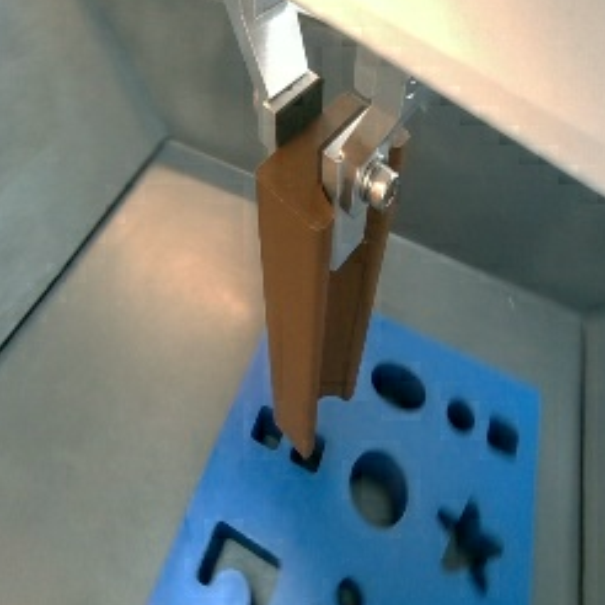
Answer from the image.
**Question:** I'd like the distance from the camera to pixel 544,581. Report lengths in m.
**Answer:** 0.300 metres from the camera.

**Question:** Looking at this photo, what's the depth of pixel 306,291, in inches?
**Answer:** 5.2 inches from the camera.

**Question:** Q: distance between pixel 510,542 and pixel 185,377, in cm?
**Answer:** Around 28.6 centimetres.

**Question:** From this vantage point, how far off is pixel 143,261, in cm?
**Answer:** 43.0 centimetres, roughly.

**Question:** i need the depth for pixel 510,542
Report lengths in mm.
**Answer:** Its depth is about 267 millimetres.

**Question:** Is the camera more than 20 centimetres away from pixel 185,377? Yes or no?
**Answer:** Yes.

